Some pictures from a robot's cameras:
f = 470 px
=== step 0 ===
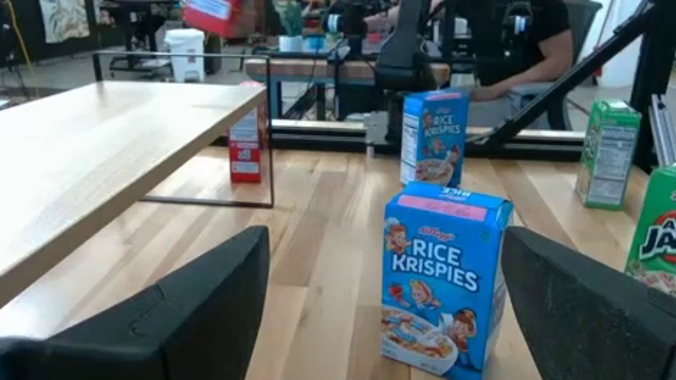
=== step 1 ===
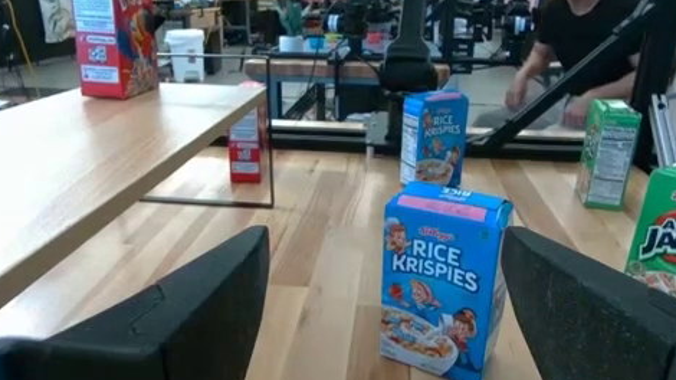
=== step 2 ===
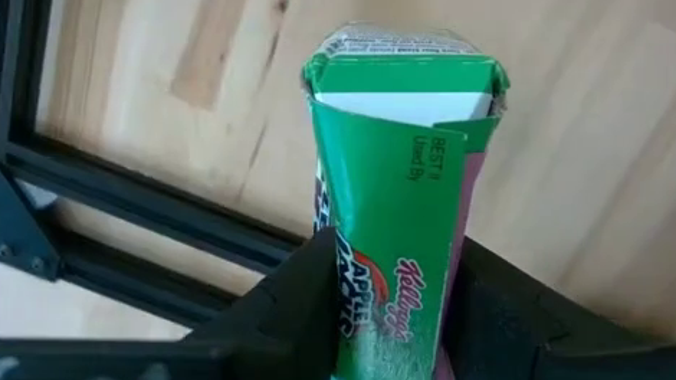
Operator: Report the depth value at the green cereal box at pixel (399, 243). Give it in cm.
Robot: 7.4
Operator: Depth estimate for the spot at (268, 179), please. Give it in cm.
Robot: 26.1
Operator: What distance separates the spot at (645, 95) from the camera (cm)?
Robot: 22.1
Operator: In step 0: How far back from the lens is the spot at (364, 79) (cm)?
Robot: 171.6
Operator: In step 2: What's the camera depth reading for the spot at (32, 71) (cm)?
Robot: 24.4
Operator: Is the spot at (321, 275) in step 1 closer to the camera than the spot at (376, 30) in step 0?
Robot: yes
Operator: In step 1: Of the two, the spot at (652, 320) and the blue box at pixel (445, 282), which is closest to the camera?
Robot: spot at (652, 320)
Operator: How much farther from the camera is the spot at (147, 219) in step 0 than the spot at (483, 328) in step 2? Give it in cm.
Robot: 47.1
